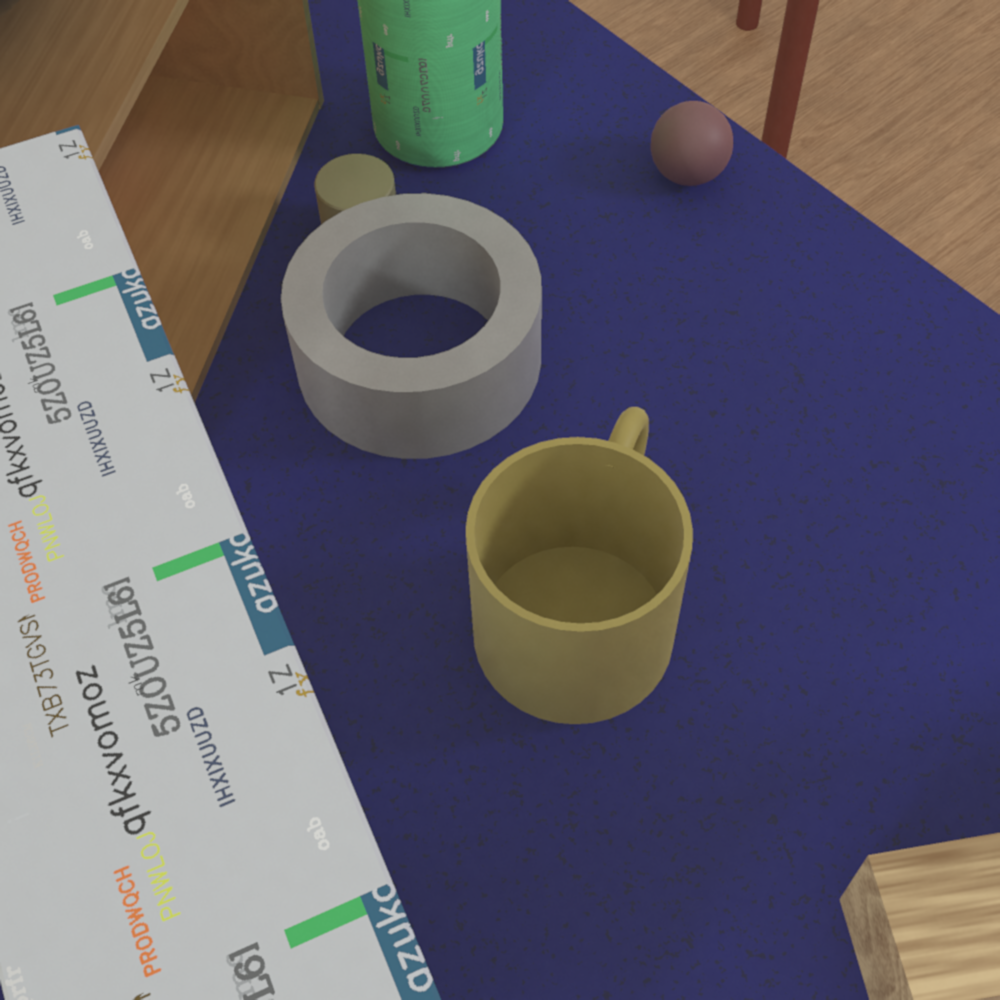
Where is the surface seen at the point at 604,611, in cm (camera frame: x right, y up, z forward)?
(4.2, -4.5, 55.2)

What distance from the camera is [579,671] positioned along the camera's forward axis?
1.611ft

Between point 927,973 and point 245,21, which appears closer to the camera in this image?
point 927,973

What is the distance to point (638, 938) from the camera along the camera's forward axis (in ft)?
1.60

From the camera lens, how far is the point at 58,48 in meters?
0.51

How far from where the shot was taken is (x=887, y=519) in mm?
577

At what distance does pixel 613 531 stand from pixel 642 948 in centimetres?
15.9

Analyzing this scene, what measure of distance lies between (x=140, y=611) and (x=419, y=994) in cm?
8.1

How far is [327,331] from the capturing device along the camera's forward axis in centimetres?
57.5

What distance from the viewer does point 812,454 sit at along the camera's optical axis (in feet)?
1.95

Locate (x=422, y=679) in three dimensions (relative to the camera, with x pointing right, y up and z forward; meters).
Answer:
(-0.030, -0.070, 0.542)

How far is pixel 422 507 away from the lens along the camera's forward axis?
585 mm

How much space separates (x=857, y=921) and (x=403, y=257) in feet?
1.12

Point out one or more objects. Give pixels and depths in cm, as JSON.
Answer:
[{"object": "mug", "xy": [578, 566], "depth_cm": 56.3}]

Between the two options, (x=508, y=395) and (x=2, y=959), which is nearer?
(x=2, y=959)

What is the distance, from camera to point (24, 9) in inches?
20.62

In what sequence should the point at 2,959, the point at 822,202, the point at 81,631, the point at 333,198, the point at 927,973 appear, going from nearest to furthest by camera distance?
1. the point at 2,959
2. the point at 81,631
3. the point at 927,973
4. the point at 333,198
5. the point at 822,202

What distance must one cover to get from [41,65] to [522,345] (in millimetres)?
213
